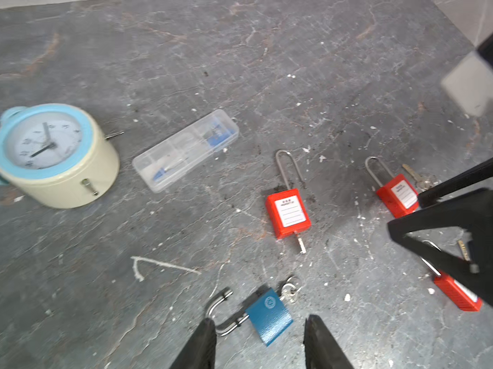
In a left-right flipped copy of this image, is the alarm clock to the right or left of the gripper? Right.
Wiping the photo from its right edge toward its left edge, which gets reached sooner, the alarm clock or the red padlock at [398, 193]? The red padlock.
Answer true or false: the red padlock at [398, 193] is to the right of the blue padlock at [266, 313]. True.
